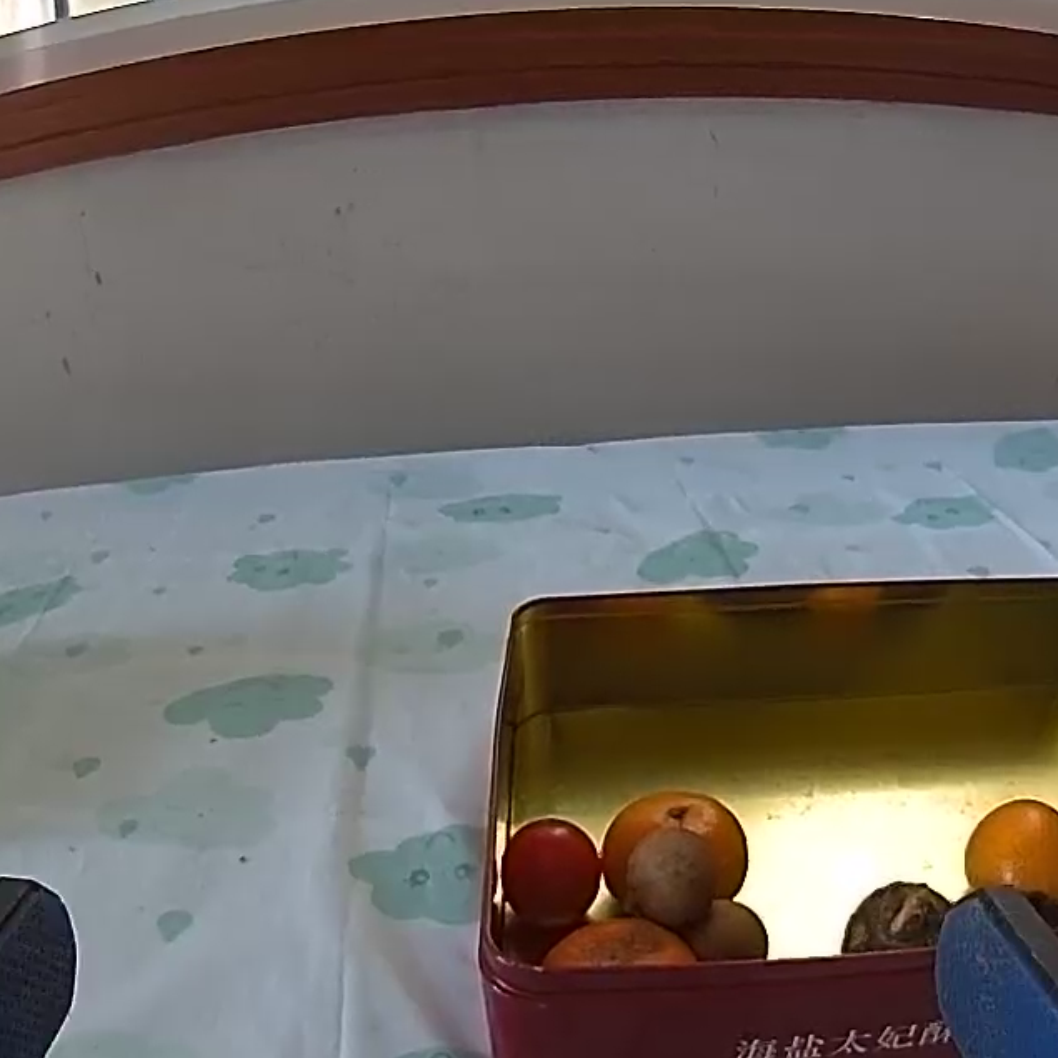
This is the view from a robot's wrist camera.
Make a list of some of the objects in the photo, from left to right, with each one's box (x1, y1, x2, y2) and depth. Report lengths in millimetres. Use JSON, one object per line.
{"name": "red tomato", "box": [502, 818, 601, 928], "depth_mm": 282}
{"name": "orange fruit", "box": [543, 916, 698, 970], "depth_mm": 245}
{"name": "orange fruit", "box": [601, 790, 748, 903], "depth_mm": 285}
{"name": "brown round fruit", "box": [625, 825, 720, 933], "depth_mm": 253}
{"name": "brown round fruit", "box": [688, 900, 768, 963], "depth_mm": 257}
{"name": "brown round fruit", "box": [841, 881, 951, 955], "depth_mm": 250}

